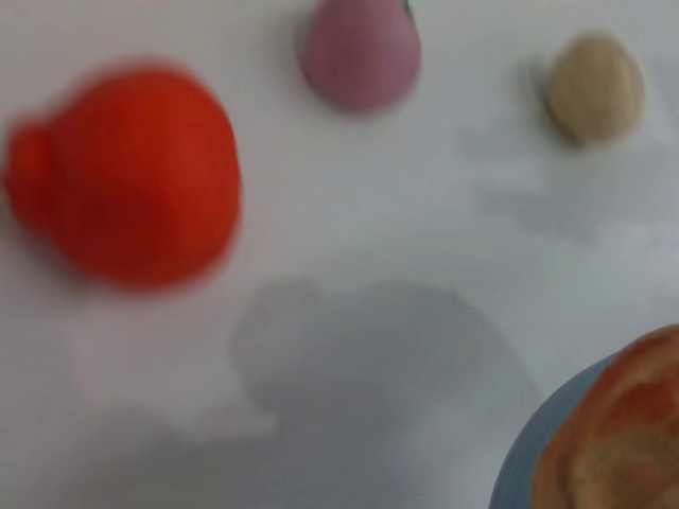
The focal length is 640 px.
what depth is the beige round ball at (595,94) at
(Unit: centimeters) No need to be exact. 38 centimeters.
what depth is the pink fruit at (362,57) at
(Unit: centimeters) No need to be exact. 31 centimeters.
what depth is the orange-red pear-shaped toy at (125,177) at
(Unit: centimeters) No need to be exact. 22 centimeters.
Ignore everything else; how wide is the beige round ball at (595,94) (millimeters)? 63 millimeters.
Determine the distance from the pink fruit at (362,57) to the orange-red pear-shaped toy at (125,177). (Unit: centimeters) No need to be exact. 14 centimeters.
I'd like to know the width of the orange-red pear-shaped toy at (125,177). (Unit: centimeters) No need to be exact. 8 centimeters.
